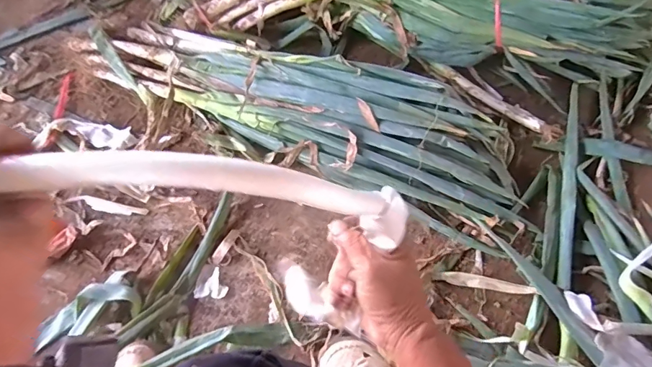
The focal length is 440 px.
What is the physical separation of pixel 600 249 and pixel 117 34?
1164mm

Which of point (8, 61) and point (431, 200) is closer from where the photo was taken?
point (431, 200)

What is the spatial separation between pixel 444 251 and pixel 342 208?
0.534 metres

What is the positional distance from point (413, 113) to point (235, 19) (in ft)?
1.663

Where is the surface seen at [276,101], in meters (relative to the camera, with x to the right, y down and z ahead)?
(-0.100, -0.167, 0.887)

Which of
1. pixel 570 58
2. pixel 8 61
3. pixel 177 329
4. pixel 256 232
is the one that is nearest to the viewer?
pixel 177 329

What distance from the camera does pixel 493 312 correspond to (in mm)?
735

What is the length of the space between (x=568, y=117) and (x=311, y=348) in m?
0.707

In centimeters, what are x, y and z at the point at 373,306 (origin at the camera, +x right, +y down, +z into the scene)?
(3.6, 9.2, 32.7)

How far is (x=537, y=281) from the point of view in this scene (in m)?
0.731

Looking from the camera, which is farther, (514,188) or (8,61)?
(8,61)

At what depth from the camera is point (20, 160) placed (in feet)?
0.826

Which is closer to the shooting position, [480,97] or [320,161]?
[320,161]

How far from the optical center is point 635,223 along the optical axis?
31.26 inches

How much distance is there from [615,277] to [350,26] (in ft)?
2.500

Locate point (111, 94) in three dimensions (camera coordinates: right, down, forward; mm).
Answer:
(-485, -201, 1005)

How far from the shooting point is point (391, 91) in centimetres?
84.9

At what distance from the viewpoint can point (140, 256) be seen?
0.797 m

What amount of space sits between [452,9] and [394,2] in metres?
0.127

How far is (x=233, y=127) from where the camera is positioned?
3.036 feet

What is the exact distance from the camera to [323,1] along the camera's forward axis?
38.72 inches

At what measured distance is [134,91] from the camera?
98.8 centimetres

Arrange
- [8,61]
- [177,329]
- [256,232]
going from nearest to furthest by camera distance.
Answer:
1. [177,329]
2. [256,232]
3. [8,61]
